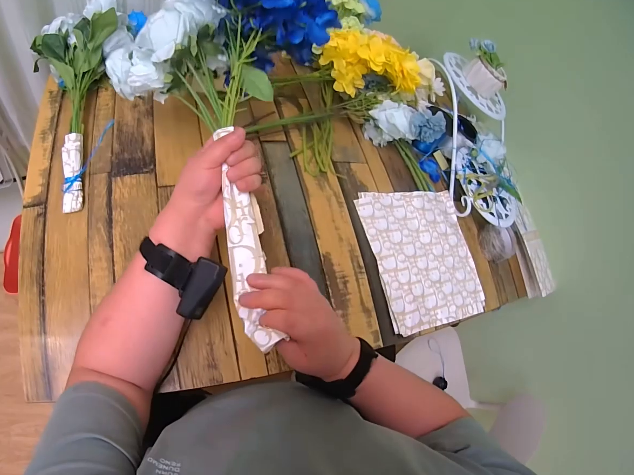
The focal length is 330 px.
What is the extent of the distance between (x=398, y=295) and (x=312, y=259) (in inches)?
6.86

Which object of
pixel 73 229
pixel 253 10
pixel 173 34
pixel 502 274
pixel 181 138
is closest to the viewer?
pixel 173 34

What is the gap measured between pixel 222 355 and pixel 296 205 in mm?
282

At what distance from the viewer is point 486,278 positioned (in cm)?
71.2

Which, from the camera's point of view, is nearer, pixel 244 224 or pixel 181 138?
pixel 244 224

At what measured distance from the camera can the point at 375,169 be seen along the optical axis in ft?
2.290

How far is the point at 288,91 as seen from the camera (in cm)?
70.3

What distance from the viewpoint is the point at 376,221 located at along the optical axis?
2.084 feet

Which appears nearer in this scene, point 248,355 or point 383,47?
point 248,355

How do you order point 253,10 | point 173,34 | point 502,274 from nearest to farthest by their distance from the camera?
1. point 173,34
2. point 253,10
3. point 502,274

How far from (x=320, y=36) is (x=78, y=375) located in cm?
51.5

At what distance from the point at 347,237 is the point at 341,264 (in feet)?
0.189

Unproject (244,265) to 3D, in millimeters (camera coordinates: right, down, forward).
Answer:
(-80, 30, 361)

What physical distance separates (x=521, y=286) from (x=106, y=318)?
0.924 m

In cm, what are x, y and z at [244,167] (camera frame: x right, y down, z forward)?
(-8.1, -8.2, 37.2)

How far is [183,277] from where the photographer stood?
1.131 ft

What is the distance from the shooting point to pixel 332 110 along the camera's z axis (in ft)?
2.250

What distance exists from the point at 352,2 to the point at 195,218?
2.114ft

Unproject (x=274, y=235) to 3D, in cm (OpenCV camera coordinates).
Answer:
(-6.9, -0.2, 53.8)

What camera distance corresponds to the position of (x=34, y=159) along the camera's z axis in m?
0.426

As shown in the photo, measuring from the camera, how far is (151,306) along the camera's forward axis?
1.087 feet

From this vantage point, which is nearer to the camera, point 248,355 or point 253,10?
point 253,10

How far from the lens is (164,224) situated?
13.68 inches
